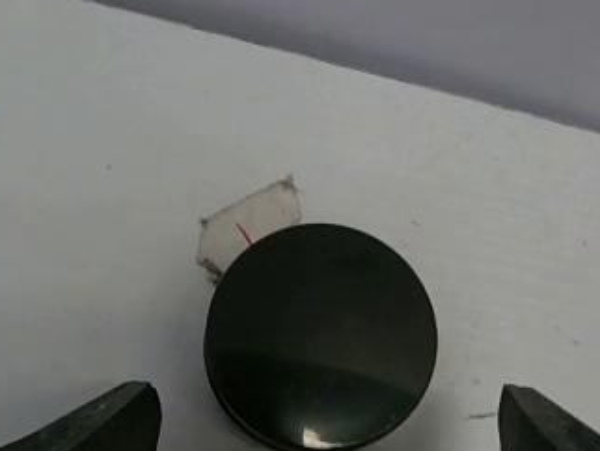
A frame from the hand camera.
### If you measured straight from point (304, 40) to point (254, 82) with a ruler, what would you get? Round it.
2 centimeters.

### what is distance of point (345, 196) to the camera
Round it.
19 centimeters.

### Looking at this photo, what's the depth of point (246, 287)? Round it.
14 centimeters.

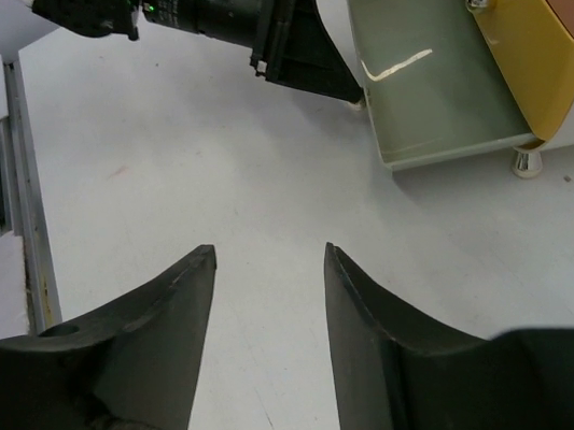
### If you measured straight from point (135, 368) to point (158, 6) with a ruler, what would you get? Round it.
36 centimeters.

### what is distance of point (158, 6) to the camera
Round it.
36 centimeters.

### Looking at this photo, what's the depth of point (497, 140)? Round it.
31 centimeters.

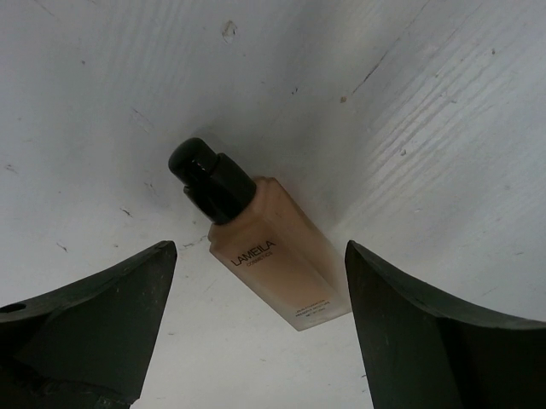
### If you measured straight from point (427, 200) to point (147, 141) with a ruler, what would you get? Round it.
13 centimeters.

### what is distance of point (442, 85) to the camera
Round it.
12 centimeters.

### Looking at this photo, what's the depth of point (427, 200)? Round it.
15 centimeters.

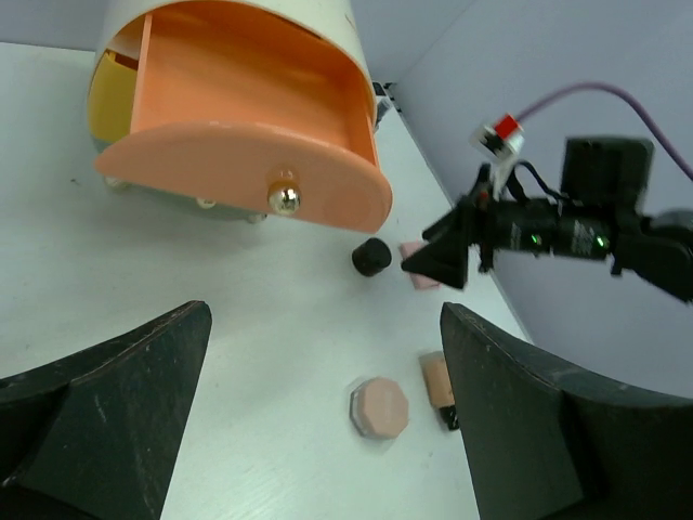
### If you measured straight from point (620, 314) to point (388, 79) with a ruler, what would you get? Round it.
61 centimeters.

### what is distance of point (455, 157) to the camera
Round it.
84 centimeters.

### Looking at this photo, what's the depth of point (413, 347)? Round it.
58 centimeters.

